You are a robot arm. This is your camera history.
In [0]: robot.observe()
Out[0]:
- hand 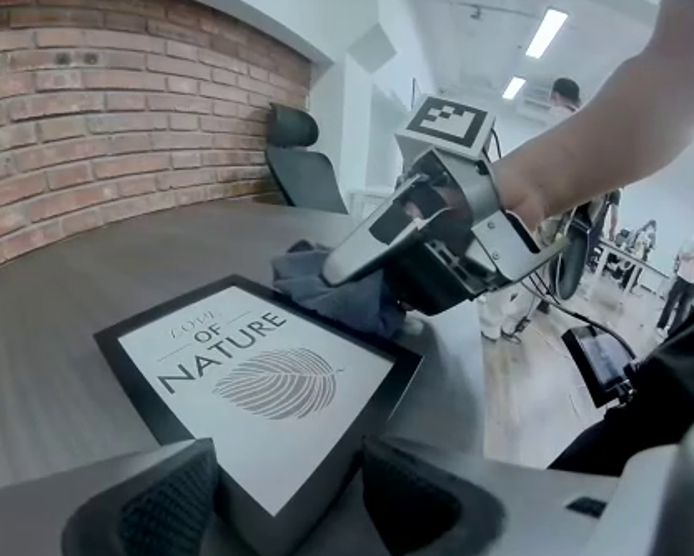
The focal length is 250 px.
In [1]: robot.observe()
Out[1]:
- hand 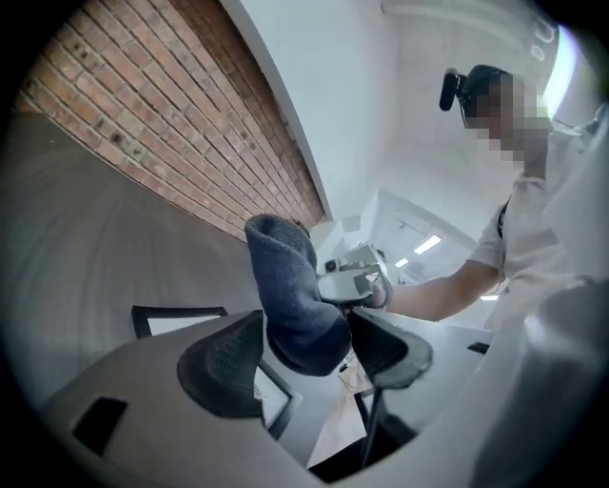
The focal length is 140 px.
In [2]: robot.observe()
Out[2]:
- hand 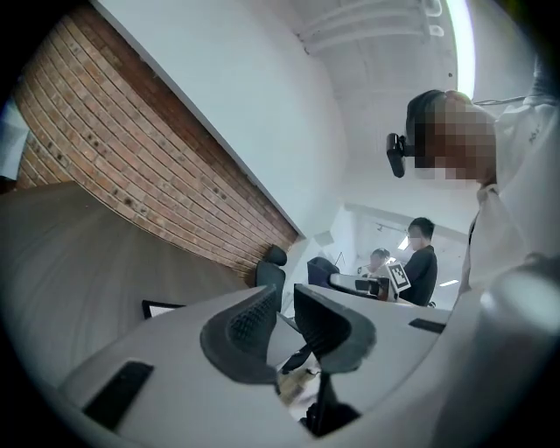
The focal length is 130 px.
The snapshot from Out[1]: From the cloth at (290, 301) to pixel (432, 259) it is 4871 millimetres.
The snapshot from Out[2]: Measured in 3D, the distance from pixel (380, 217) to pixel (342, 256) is 1412 millimetres.
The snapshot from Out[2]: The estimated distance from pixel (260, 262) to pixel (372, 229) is 3594 millimetres.
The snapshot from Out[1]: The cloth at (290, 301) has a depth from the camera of 96 millimetres.
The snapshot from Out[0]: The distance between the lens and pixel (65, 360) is 112 millimetres.
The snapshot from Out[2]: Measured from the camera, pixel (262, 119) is 751 millimetres away.
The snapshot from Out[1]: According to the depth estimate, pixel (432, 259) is 3336 millimetres from the camera.
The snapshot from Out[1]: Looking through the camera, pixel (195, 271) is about 272 millimetres away.
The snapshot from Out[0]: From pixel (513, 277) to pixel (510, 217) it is 46 millimetres.
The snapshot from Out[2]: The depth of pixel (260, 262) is 1136 millimetres.
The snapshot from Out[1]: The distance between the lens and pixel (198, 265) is 300 millimetres.
